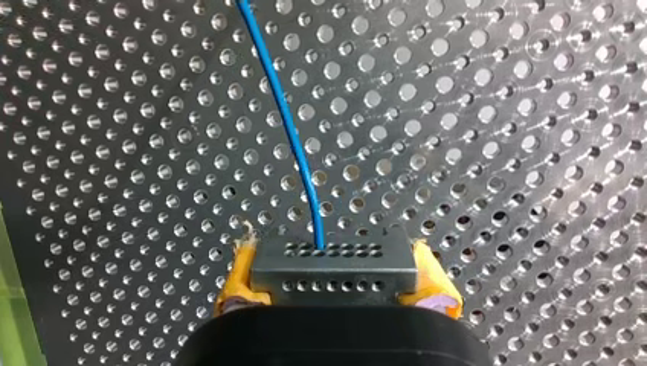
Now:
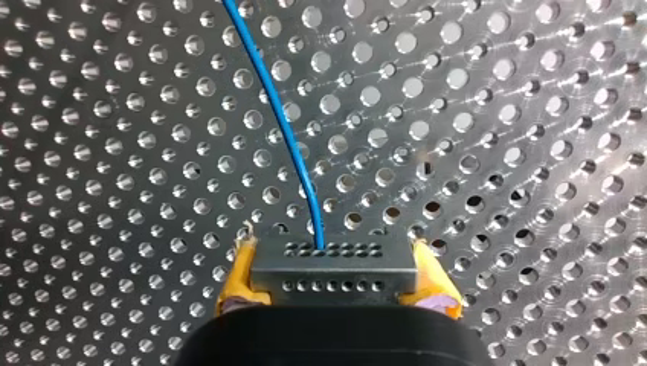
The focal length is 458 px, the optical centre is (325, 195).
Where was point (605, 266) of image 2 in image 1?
[610, 271]
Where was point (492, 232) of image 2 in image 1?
[513, 241]
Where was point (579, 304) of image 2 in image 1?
[587, 304]
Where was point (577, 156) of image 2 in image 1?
[587, 178]
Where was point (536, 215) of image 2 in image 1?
[551, 228]
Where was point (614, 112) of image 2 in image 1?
[618, 142]
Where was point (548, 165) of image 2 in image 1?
[562, 186]
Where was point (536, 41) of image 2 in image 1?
[553, 84]
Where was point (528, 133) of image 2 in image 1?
[546, 159]
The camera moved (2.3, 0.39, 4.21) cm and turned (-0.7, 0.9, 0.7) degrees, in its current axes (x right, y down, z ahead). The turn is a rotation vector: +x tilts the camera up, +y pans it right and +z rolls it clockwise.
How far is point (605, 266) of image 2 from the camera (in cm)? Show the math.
Same point in image 1: (610, 271)
Lens distortion: small
With the camera's turn undone = (610, 271) rotated by (0.7, -0.9, -0.7) degrees = (600, 261)
Disparity in x = 600 - 605 = -5 px, too small to triangulate
Depth by eye ≈ 22.0 cm
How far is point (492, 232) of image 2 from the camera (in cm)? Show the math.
Same point in image 1: (513, 241)
Lens distortion: small
With the camera's turn undone = (513, 241) rotated by (0.7, -0.9, -0.7) degrees = (505, 233)
Disparity in x = 505 - 492 = 13 px
Pixels from centre = 505 - 325 = 180 px
Depth = (focal length * move right - pixels from centre * move ahead) / disparity = (458 * 2.3 - 180 * 4.21) / 13 = (1053.4 - 757.8) / 13 = 295.6 / 13 = 22.7 cm
